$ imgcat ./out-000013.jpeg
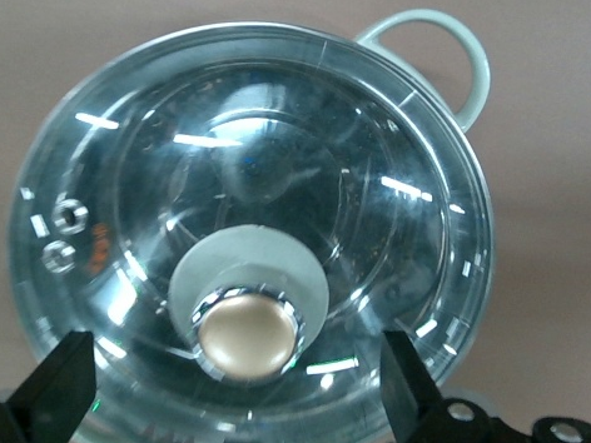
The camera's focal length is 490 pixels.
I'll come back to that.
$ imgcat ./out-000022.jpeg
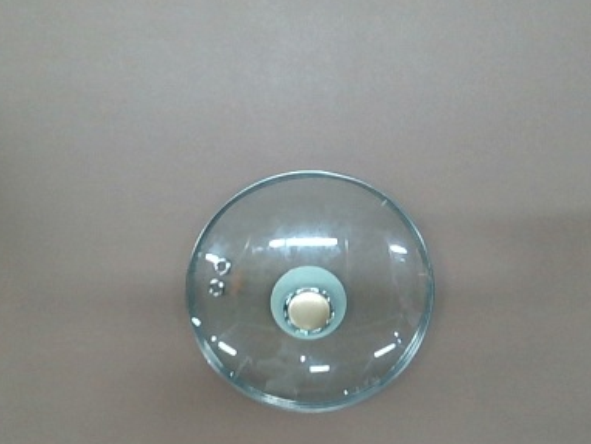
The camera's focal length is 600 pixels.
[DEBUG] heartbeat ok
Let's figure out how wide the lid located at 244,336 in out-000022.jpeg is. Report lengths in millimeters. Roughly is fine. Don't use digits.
Two hundred thirty-seven millimetres.
